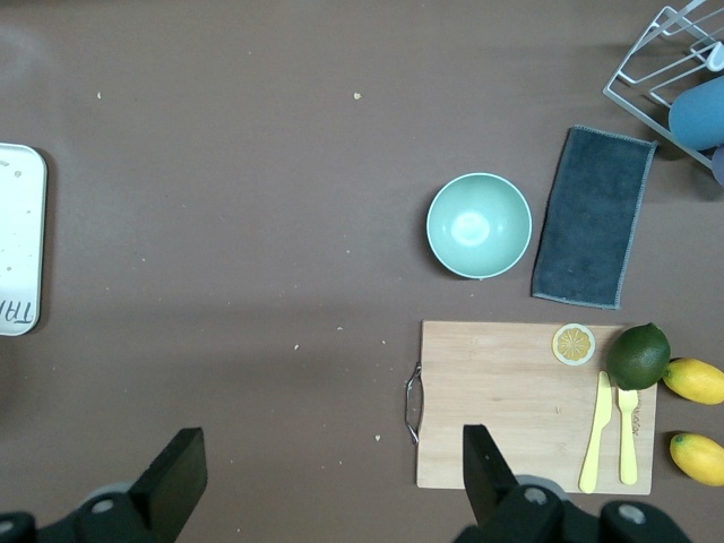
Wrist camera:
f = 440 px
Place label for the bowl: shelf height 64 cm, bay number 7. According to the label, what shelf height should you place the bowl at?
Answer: The label gives a shelf height of 64 cm for the bowl.
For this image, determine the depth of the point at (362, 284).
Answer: 610 millimeters
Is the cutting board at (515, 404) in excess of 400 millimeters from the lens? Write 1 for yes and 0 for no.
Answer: 1
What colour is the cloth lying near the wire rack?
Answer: Dark blue
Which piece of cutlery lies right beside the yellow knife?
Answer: A yellow fork lies right beside the knife.
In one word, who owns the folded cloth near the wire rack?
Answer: Unknown
